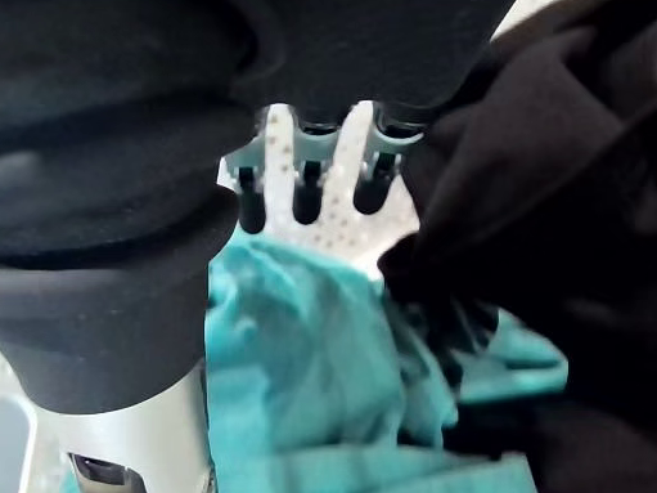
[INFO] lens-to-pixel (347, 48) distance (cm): 6.4
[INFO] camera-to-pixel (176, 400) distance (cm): 7.0
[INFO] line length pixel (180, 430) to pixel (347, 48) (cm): 7.6
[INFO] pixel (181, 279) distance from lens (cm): 5.7
